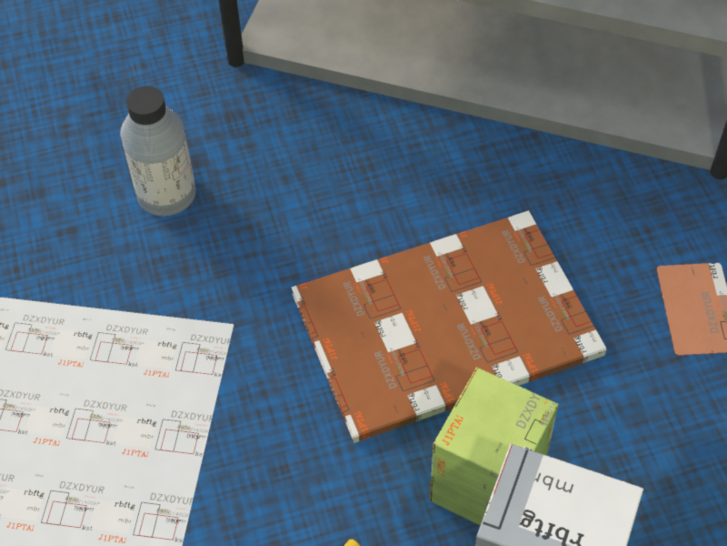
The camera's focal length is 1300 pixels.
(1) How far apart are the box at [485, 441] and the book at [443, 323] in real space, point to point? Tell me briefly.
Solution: 6.8 inches or so.
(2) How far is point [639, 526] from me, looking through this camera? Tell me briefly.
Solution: I'd say 37.7 inches.
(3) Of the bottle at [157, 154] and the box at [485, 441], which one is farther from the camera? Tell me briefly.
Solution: It would be the bottle.
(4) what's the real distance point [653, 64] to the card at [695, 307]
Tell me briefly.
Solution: About 10.0 inches apart.
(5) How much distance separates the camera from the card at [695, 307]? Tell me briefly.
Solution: About 41.8 inches from the camera.
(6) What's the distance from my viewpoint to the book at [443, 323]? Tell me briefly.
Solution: Its depth is about 41.2 inches.
